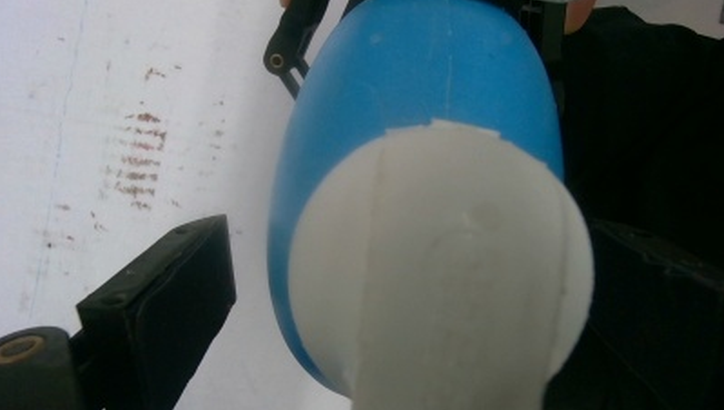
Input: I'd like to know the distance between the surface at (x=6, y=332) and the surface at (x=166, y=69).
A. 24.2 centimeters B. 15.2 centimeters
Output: A.
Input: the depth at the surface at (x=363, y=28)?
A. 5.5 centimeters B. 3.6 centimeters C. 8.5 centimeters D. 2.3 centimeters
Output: C.
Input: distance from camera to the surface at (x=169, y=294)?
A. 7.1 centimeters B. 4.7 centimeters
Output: A.
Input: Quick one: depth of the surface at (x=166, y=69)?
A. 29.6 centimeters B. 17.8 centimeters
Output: A.
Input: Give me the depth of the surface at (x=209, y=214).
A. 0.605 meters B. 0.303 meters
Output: B.
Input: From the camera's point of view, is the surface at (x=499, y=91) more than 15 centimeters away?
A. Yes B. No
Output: B.
